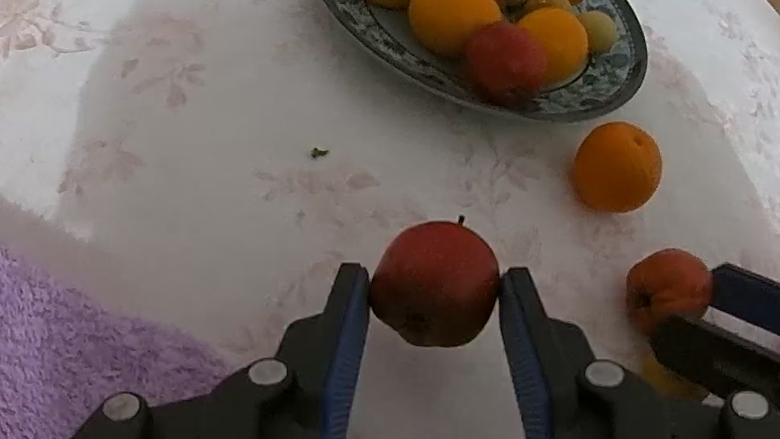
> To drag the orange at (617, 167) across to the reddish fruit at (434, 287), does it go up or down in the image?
down
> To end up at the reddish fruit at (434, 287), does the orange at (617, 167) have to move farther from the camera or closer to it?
closer
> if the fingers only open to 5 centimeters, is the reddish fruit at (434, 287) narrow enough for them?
Yes
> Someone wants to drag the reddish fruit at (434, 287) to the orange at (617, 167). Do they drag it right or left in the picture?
right
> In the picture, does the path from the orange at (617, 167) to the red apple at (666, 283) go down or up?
down
